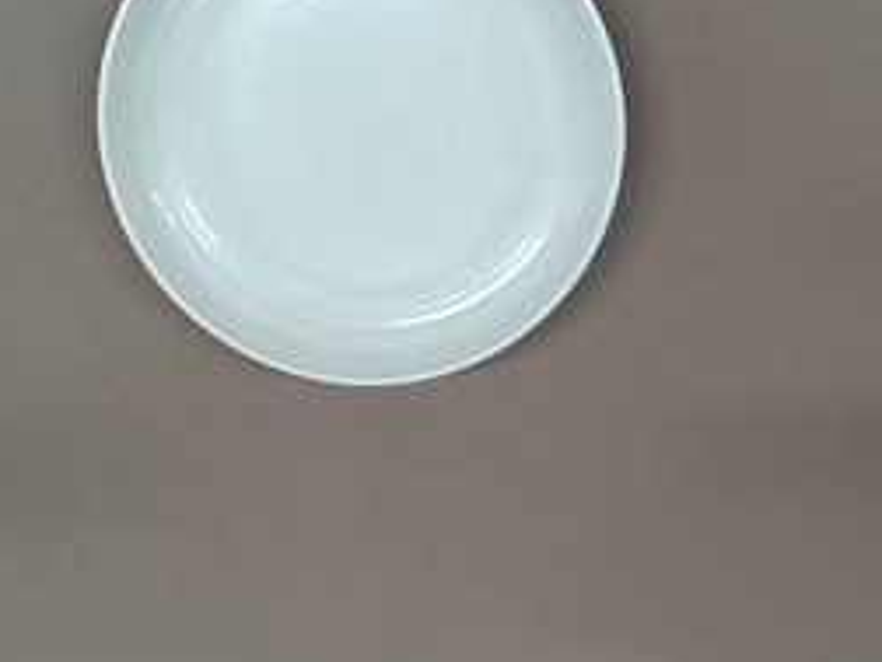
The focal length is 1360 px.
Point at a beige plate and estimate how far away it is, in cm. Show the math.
Location: (362, 124)
Edge pixels: (96, 124), (628, 124)
Apparent size = 628 - 96 = 532 px
Physical size ~ 20.0 cm
Depth = focal length * physical size / apparent size = 1360 * 20.0 / 532 = 51.1 cm
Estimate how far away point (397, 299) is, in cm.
54.8
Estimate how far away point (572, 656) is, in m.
0.60
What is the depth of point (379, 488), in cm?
57.9
